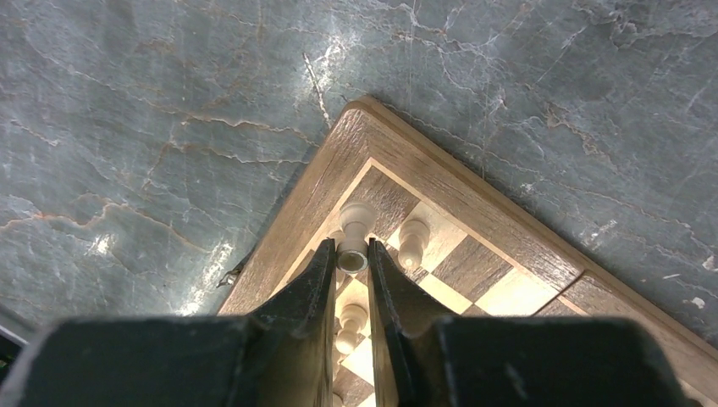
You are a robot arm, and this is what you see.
Input: Can you estimate how far the surface at (255, 44) is from the surface at (38, 194)? Give it in centimetres.
Output: 20.6 cm
Input: which is deeper the surface at (38, 194) or the surface at (311, 150)
Output: the surface at (38, 194)
Input: Which is farther from the spot the photo was taken from, the surface at (141, 183) or the surface at (372, 48)?
Output: the surface at (141, 183)
Input: i need the depth for the surface at (255, 44)
Give it in centimetres.
Output: 19.4 cm
Input: Compare the depth of the surface at (700, 101) and the surface at (134, 272). Which is farther?
Output: the surface at (134, 272)
Input: I'd like to know the distance between the surface at (141, 183) and the surface at (372, 48). Give it in centimetres.
Output: 17.5 cm
Input: Not the pixel distance, the real one: how far is the surface at (134, 272) from the surface at (311, 150)? Give it in centimetres.
Output: 17.7 cm
